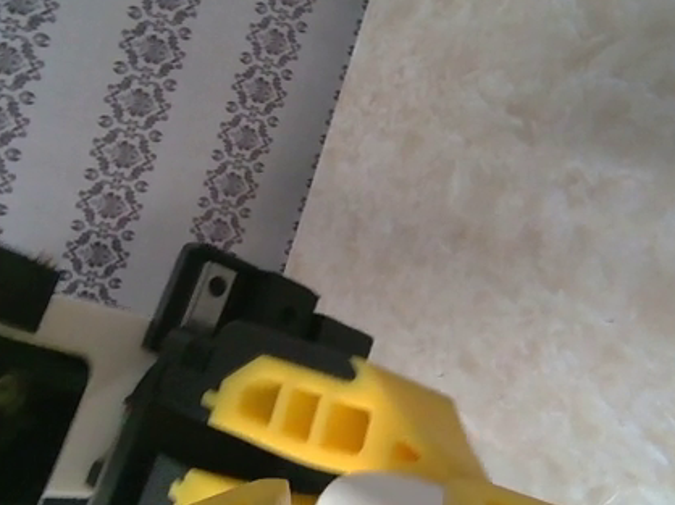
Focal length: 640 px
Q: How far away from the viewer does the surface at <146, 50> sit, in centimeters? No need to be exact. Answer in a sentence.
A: Judging by eye, the surface at <146, 50> is 71 cm from the camera.
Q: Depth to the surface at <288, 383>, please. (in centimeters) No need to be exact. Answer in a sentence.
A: The depth of the surface at <288, 383> is 15 cm.
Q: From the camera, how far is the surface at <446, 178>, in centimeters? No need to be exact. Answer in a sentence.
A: The surface at <446, 178> appears at a camera distance of 58 cm.
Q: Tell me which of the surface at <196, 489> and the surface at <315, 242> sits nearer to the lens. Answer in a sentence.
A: Between the surface at <196, 489> and the surface at <315, 242>, the one more in the foreground is the surface at <196, 489>.
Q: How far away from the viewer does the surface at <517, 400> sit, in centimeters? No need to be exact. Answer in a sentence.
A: The surface at <517, 400> lies at roughly 46 cm from the camera.
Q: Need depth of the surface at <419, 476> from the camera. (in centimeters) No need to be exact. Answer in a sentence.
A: The surface at <419, 476> has a depth from the camera of 12 cm.
